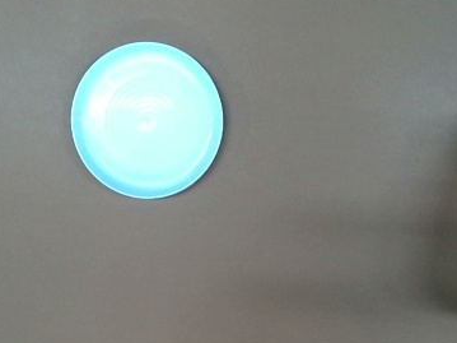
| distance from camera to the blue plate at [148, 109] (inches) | 24 |
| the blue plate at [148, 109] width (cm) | 18 |
